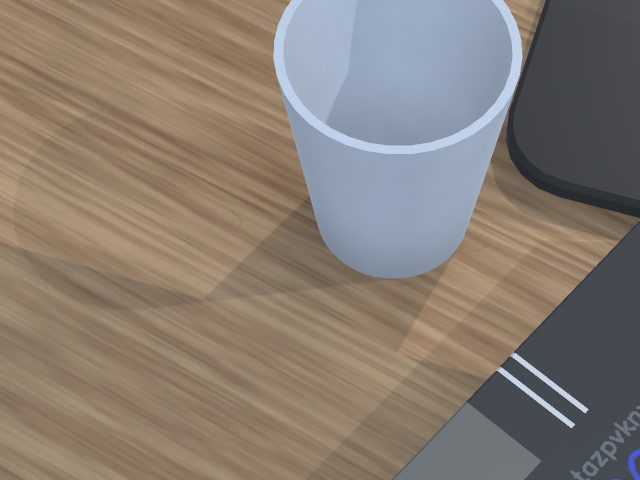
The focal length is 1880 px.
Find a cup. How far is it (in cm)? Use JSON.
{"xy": [396, 101], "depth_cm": 64.7}
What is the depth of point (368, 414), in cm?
62.0
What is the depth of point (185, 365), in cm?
63.0
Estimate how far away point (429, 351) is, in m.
0.631
